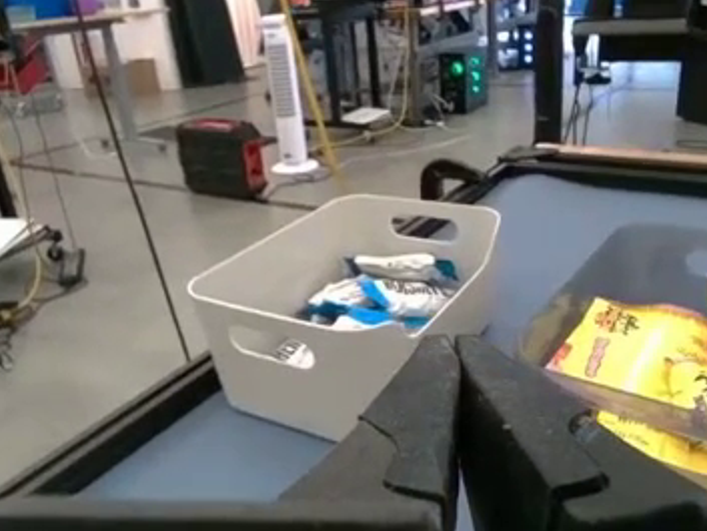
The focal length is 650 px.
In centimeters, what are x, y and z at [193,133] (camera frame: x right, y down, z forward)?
(-85.3, -70.9, 353.6)

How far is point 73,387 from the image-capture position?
199.5 cm

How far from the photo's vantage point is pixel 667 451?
253mm

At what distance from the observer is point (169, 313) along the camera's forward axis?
236.3 centimetres

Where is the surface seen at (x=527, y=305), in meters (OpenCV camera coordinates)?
(0.134, 0.031, 0.492)

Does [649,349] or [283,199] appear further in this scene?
[283,199]

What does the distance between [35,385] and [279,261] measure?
6.086 ft

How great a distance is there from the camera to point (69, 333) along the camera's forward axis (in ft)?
7.59

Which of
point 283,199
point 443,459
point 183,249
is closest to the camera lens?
point 443,459

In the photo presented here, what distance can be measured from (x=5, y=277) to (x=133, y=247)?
1.728 ft

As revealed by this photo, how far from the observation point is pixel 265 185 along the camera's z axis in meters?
3.53

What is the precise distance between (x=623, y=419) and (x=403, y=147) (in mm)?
3683

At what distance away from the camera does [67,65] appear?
220.75 inches

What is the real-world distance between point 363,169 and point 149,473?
3.26 metres

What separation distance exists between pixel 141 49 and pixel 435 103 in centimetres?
262.6

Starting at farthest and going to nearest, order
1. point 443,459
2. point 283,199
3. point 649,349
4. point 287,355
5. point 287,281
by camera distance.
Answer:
point 283,199
point 287,281
point 287,355
point 649,349
point 443,459

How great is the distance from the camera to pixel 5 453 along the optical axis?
1.73 metres

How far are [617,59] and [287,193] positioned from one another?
2555 mm

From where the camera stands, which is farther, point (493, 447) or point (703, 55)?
point (703, 55)

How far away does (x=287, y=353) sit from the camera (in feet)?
1.22

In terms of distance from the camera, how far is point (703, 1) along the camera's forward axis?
555mm

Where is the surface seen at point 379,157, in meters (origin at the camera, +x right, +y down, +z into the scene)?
(0.155, -0.620, 3.729)

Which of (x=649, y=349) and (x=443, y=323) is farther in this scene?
(x=443, y=323)
